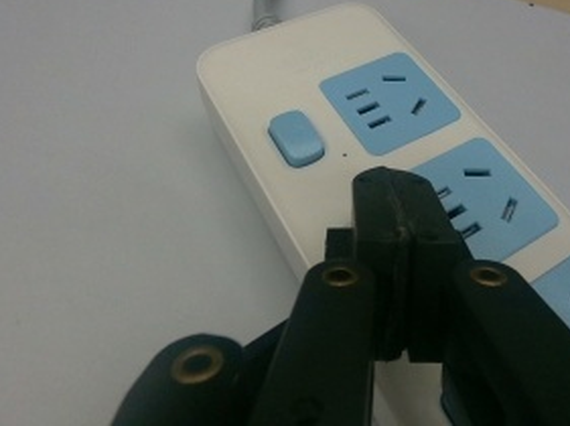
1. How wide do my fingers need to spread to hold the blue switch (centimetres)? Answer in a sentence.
Measured across, the blue switch comes to 1.2 centimeters.
